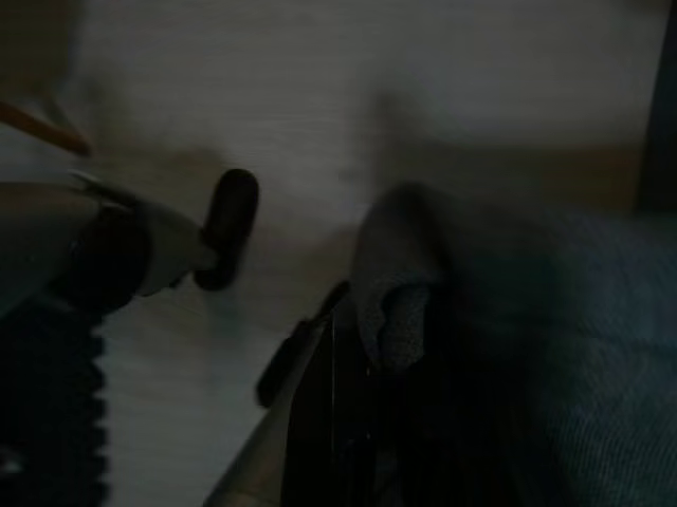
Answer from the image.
Prompt: Which is the more distant of point <398, 297> and point <391, 35>?
Response: point <391, 35>

Prompt: Compared with point <460, 51>, is point <357, 382> closer to the camera? Answer yes or no.
Response: yes

Prompt: Distance of point <300, 386> from the lens (millimetres)? Digits only.
Response: 77

Prompt: How far is point <460, 51> away from point <316, 134> (millimetres)? Digits only.
Response: 221

Prompt: how far away is point <272, 17> from the camera in this shot
(in millimetres) Digits only.
Response: 602

